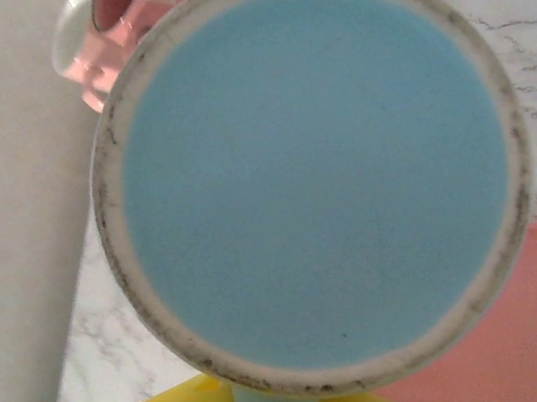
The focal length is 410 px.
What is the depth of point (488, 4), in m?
0.240
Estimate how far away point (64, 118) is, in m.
0.571
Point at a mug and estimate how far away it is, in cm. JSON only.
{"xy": [313, 167], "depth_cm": 5.4}
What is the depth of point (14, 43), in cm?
52.3
